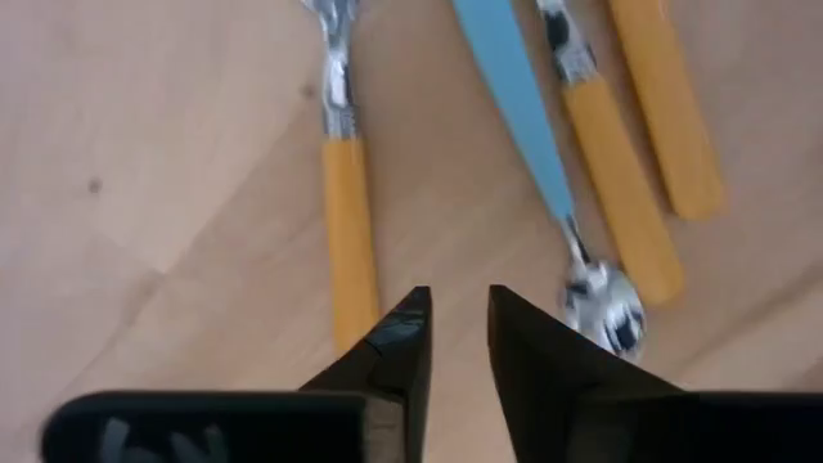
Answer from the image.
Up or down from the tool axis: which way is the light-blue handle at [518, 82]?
The gripper should go up.
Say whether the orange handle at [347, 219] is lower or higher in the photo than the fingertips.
In the photo, the orange handle at [347, 219] appears higher than the fingertips.
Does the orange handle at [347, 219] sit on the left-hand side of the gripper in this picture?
yes
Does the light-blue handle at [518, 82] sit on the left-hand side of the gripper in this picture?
no
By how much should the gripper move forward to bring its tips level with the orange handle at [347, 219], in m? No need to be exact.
0.04 m from the fingertips.
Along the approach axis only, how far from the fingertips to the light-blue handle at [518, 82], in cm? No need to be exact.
It's 4 cm.
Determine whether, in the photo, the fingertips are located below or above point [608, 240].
The fingertips appear below point [608, 240] in the photo.
